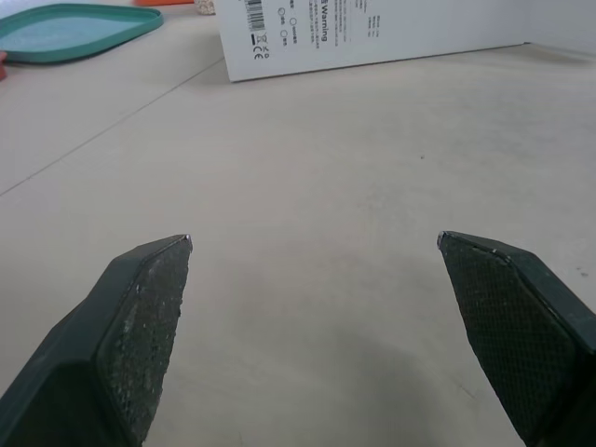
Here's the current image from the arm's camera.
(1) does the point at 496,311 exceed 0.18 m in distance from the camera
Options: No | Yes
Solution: No
